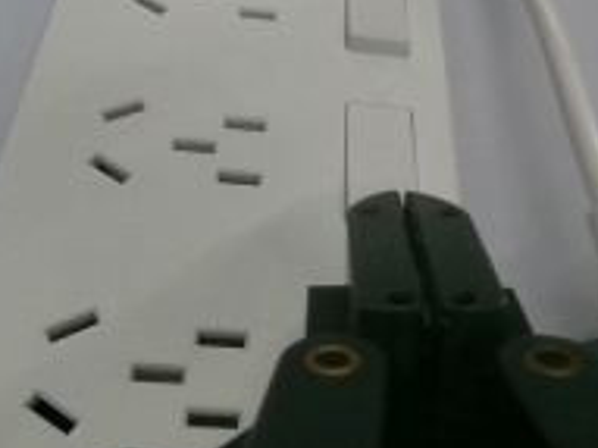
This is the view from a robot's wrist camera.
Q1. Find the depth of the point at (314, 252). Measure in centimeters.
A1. Approximately 11.7 centimeters.

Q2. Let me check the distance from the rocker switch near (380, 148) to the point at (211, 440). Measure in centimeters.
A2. I'd say 6.2 centimeters.

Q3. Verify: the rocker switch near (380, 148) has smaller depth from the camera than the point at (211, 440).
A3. no

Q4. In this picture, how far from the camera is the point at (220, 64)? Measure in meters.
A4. Approximately 0.138 meters.

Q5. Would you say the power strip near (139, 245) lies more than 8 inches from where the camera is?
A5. no

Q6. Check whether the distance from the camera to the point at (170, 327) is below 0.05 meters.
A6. no

